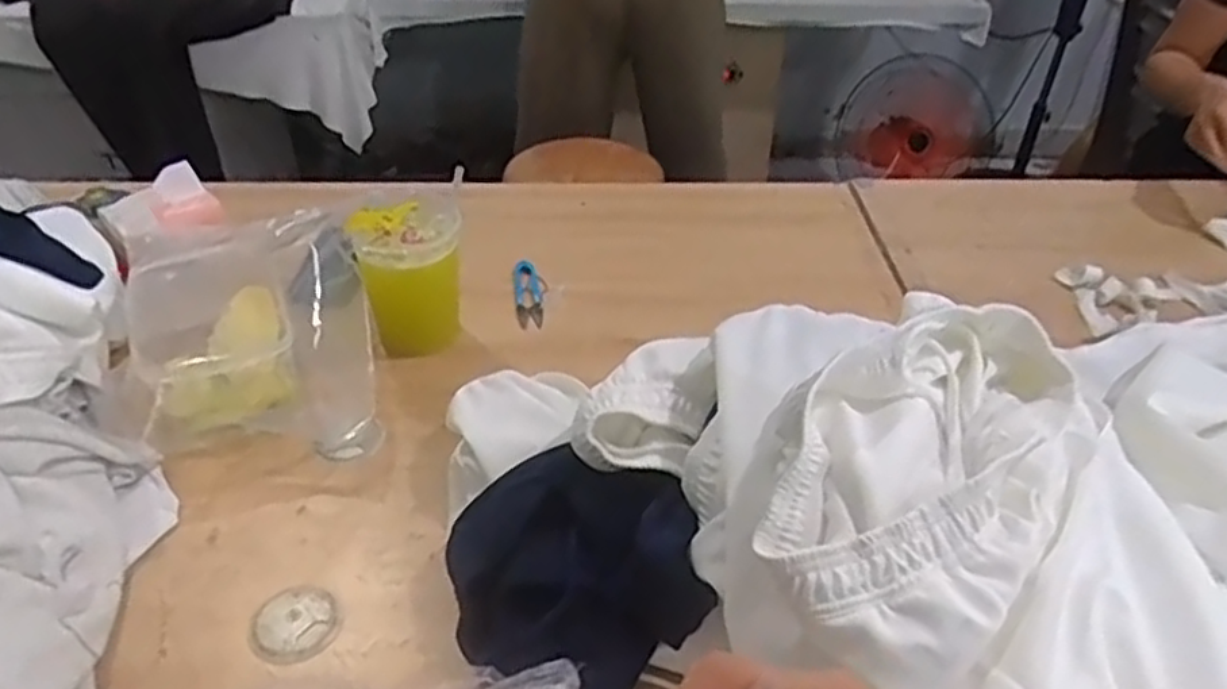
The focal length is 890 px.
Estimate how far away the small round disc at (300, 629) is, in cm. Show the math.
Edge pixels: (251, 624), (339, 624)
True size ≈ 6.8 cm
Size in the image = 339 - 251 = 88 px
Depth = focal length * true size / size in the image = 890 * 6.8 / 88 = 68.8 cm
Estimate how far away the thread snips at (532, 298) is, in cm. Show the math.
Edge pixels: (530, 261), (536, 327)
True size ≈ 7.7 cm
Size in the image = sqrt((536 - 530)^2 + (327 - 261)^2) = 66 px
Depth = focal length * true size / size in the image = 890 * 7.7 / 66 = 103.8 cm
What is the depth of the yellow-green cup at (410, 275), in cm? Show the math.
Edge pixels: (402, 195), (402, 357)
True size ≈ 16.8 cm
Size in the image = 357 - 195 = 162 px
Depth = focal length * true size / size in the image = 890 * 16.8 / 162 = 92.3 cm
